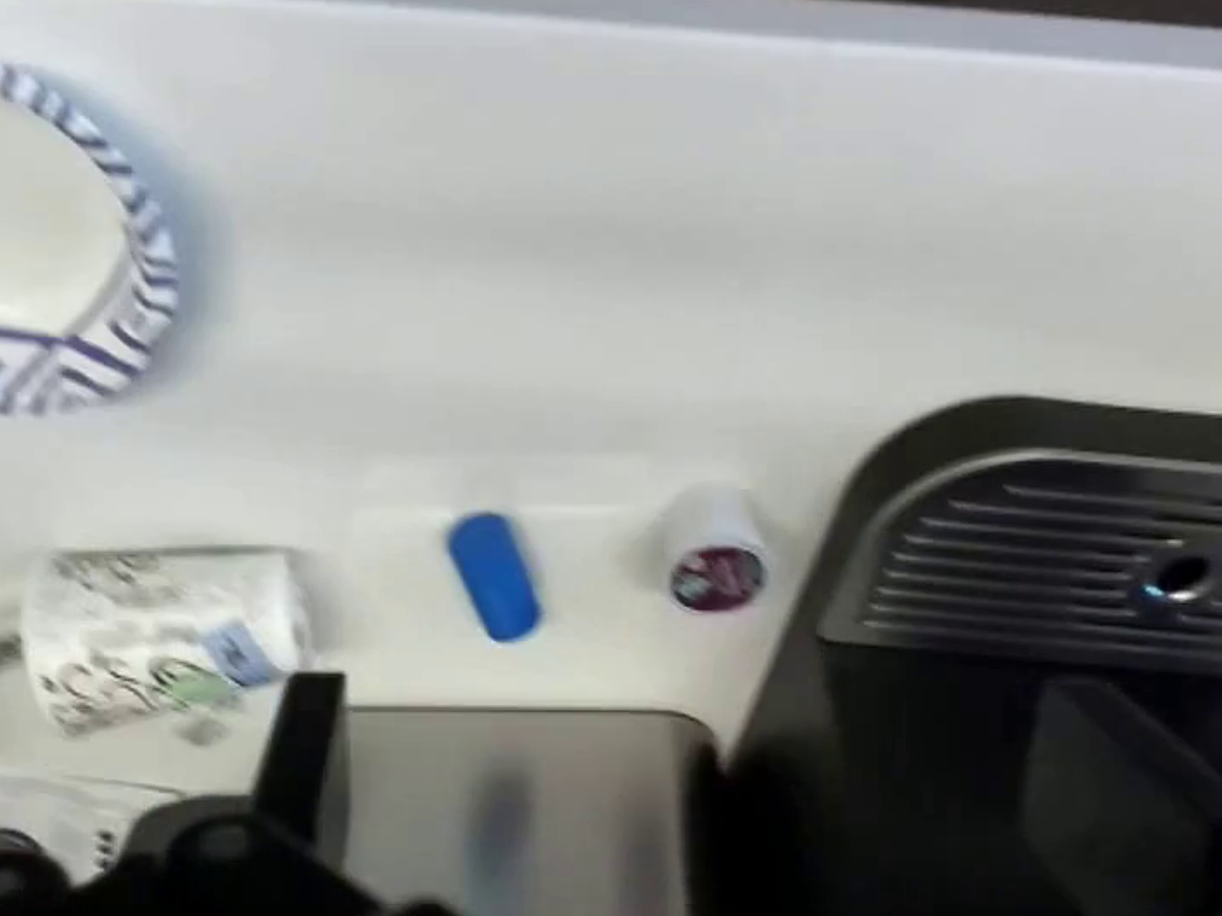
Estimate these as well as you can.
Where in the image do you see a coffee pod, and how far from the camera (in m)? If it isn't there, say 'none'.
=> (714,548), 0.531 m
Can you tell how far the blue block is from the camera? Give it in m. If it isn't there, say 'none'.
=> 0.574
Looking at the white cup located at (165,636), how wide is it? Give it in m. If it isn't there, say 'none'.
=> 0.076
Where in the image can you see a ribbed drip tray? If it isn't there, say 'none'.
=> (1039,552)
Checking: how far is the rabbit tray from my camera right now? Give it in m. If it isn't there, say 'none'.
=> none
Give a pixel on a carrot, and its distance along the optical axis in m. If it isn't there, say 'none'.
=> none
